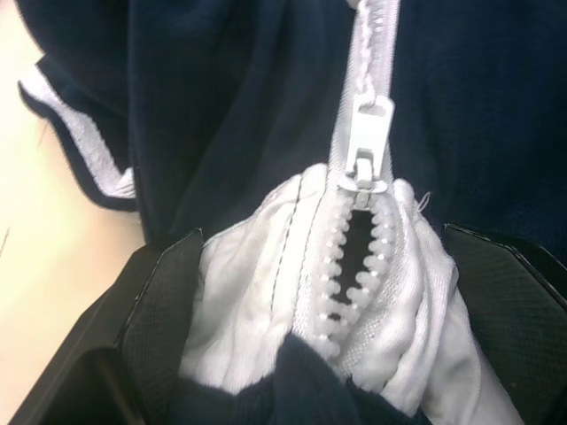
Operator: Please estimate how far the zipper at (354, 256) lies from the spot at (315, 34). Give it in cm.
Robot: about 6.3 centimetres
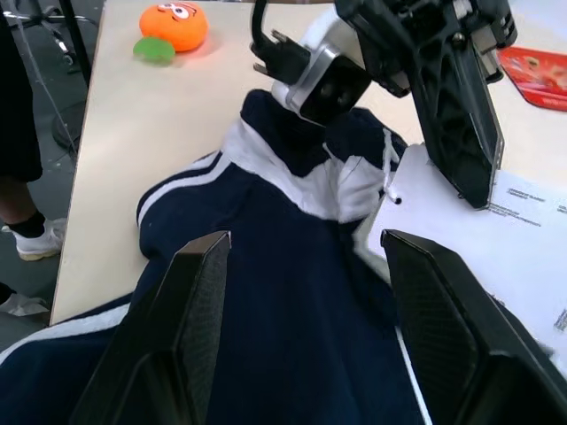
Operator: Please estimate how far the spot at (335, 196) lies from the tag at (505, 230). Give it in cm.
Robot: about 10.4 centimetres
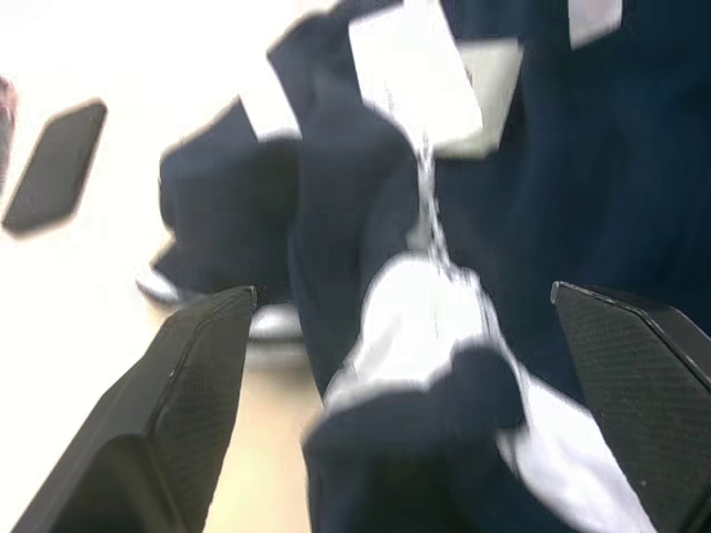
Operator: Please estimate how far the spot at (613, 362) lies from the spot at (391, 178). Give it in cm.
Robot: about 12.4 centimetres
